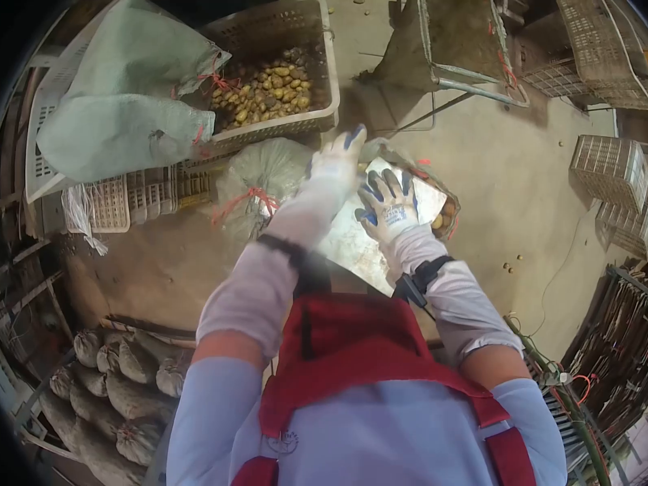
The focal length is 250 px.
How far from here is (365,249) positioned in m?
0.501

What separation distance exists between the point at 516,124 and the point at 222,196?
140.5cm

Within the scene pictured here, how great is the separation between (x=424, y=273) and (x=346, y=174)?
0.695 feet

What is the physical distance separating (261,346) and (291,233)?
0.505 ft

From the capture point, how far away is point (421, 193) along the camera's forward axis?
47.5 cm

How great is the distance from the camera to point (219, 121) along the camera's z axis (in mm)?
710

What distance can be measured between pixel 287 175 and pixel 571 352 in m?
2.583

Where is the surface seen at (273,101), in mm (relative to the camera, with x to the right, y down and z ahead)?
(-160, -422, 647)

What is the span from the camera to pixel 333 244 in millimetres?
494

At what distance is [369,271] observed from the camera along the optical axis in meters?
0.482

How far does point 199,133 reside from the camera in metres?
0.326

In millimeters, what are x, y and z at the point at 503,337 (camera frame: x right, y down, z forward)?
(233, 122, 246)

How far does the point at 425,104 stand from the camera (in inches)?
37.39

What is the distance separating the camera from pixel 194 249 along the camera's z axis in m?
1.237

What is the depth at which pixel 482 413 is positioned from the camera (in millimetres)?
147

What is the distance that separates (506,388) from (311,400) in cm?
21.2

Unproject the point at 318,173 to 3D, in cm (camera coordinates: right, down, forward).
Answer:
(-1.0, -11.3, 39.9)
